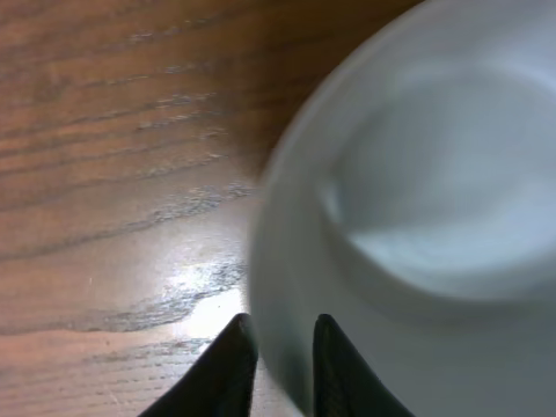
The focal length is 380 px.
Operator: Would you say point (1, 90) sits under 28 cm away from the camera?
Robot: yes
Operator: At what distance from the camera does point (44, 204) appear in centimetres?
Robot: 12.7 cm
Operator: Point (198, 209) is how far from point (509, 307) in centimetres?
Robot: 10.5 cm
